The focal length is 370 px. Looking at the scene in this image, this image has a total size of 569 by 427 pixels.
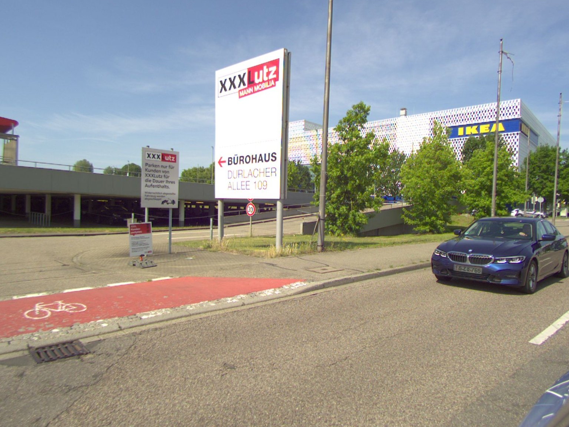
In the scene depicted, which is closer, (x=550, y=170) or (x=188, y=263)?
(x=188, y=263)

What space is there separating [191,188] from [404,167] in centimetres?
1631

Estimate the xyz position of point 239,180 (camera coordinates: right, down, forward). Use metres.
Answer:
(-1.47, -1.03, 11.88)

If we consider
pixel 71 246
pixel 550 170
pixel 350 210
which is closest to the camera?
pixel 71 246

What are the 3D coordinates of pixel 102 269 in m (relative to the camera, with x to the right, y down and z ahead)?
(-4.41, 1.31, 8.69)

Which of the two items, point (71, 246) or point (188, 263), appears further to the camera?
point (71, 246)

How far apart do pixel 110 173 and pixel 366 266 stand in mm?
19910

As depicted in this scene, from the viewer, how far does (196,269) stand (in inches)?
349

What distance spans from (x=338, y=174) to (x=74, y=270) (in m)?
12.9

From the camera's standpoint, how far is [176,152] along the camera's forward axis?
1127 centimetres

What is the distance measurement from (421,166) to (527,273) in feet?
76.9

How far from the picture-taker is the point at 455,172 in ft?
84.7

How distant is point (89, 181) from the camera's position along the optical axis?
73.8 ft

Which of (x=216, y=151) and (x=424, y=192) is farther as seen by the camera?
(x=424, y=192)

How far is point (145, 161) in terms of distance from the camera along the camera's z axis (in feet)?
34.7

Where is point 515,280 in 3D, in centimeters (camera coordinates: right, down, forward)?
(428, 118, 715)

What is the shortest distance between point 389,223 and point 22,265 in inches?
942

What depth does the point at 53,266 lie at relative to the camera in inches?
352

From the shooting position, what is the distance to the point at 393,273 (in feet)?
30.3

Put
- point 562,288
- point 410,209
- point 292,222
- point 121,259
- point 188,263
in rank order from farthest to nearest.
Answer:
1. point 410,209
2. point 292,222
3. point 121,259
4. point 188,263
5. point 562,288

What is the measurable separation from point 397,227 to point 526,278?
79.3 feet

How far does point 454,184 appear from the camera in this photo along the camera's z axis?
86.9ft

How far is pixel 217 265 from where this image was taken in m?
9.26
